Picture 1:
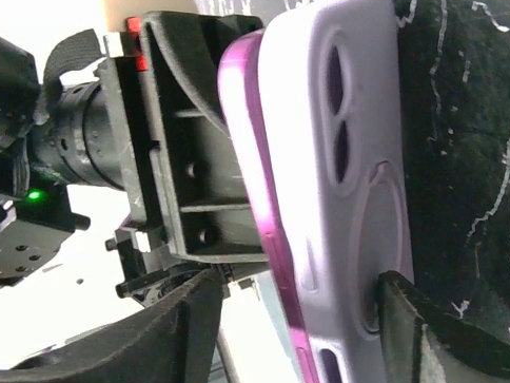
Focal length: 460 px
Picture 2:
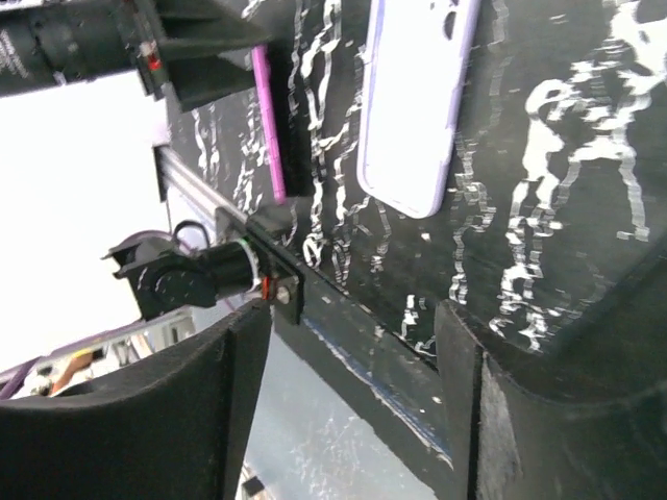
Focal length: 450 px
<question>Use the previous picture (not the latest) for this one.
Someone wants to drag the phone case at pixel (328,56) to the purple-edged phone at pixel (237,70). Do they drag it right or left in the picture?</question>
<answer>left</answer>
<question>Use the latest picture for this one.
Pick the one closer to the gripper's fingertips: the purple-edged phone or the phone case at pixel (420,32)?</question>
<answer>phone case</answer>
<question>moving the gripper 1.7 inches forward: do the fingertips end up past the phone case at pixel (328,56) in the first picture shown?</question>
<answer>Yes.</answer>
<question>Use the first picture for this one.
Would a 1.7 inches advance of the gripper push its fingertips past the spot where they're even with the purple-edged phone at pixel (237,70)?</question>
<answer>Yes.</answer>
